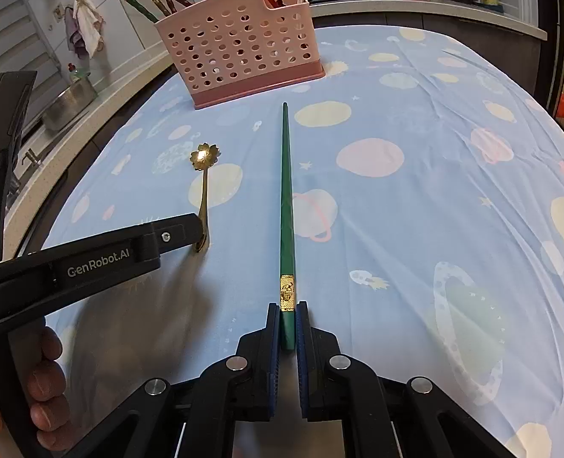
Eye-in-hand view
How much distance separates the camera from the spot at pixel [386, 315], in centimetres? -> around 11.1 centimetres
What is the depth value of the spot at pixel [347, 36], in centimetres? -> around 38.9 centimetres
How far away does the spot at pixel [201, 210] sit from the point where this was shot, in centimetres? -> around 19.0 centimetres
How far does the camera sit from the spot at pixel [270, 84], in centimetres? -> around 30.2 centimetres
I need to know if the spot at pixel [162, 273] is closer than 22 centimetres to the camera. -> yes
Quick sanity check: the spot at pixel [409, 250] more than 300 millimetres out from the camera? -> no
